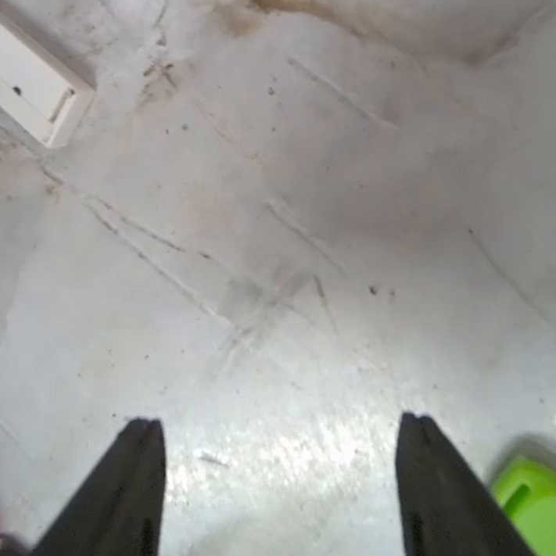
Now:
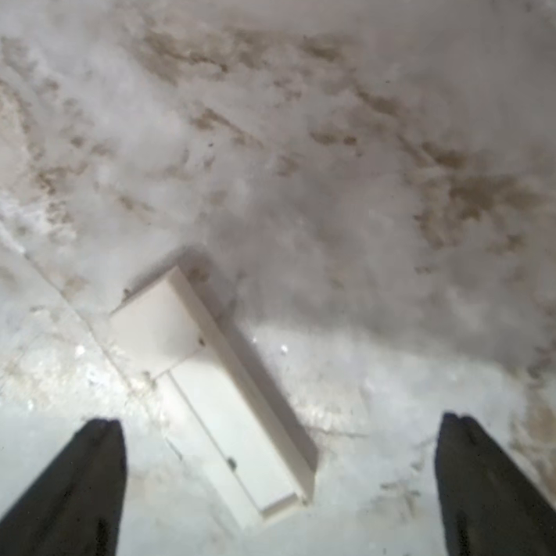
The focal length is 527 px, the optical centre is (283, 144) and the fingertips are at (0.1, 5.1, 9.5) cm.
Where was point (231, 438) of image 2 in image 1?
[10, 69]
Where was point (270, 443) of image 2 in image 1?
[44, 63]
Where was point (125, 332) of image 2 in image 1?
out of view
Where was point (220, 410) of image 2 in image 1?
out of view
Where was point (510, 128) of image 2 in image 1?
out of view
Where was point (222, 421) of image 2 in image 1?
[0, 58]
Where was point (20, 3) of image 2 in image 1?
out of view
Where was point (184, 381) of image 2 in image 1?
out of view
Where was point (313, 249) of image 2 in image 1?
out of view
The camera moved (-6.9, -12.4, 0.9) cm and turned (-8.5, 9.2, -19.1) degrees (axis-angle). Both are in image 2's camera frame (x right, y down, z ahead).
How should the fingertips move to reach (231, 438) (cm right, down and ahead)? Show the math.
Same point in image 1: (10, 69)
Lens distortion: small
Corrected for the turn = (10, 69) rotated by (8.5, -9.2, 19.1) degrees = (-62, -140)
Disparity in y = -140 - 438 = -578 px
Pixels from centre = -140 - 144 = -284 px
Depth = (focal length × move down - pixels from centre × move ahead) / disparity = (527 × (-12.4) - (-284) × 0.9) / (-578) = (-6534.8 - (-255.6)) / (-578) = -6279.2 / (-578) = 10.9 cm
Right of the camera ≈ -1.1 cm
Down from the camera ≈ 5.7 cm
Offset = (right, down, depth) - fingertips = (-1.1, 5.7, 10.9) - (0.1, 5.1, 9.5) = (-1.2, 0.6, 1.4) cm
If I closed now, would that point be between the fingertips? maybe
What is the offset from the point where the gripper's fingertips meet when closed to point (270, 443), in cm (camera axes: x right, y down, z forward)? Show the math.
Same point in image 1: (44, 63)
Lens distortion: small
Corrected for the turn = (44, 63) rotated by (8.5, -9.2, 19.1) degrees = (-20, -130)
Disparity in y = -130 - 443 = -573 px
Pixels from centre = -130 - 144 = -274 px
Depth = (focal length × move down - pixels from centre × move ahead) / disparity = (527 × (-12.4) - (-274) × 0.9) / (-573) = (-6534.8 - (-246.6)) / (-573) = -6288.2 / (-573) = 11.0 cm
Right of the camera ≈ -0.3 cm
Down from the camera ≈ 5.8 cm
Offset = (right, down, depth) - fingertips = (-0.3, 5.8, 11.0) - (0.1, 5.1, 9.5) = (-0.4, 0.7, 1.5) cm
If I closed now, would that point be between the fingertips? maybe
